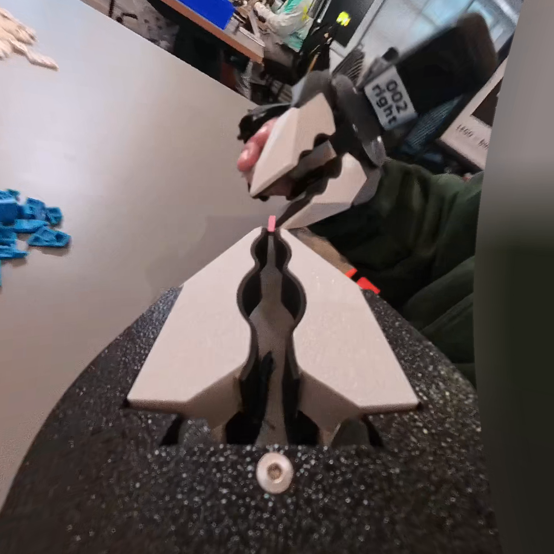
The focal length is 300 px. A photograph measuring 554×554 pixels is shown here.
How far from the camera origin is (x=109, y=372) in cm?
7.0

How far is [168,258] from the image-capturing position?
225mm

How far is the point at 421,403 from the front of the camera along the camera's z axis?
0.218 ft

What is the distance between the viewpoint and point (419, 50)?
19.3 cm

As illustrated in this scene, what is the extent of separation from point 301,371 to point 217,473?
0.028 metres

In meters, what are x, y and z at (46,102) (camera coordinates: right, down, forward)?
(-0.216, -0.164, 0.271)

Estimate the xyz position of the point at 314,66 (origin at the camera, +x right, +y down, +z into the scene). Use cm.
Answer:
(37.0, -210.4, 293.1)

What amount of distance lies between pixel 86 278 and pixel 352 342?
6.64 inches

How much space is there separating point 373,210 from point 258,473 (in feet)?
1.046

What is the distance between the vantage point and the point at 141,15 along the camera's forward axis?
200.6cm

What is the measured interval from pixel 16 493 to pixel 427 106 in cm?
27.2

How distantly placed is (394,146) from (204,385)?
1009mm

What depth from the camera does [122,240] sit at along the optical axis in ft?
0.700

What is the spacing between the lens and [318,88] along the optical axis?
0.629 feet

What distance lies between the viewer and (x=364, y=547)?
0.045 metres

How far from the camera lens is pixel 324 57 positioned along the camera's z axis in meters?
2.919

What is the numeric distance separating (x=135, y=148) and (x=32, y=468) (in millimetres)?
309

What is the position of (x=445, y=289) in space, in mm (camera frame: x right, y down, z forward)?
(144, 9, 265)
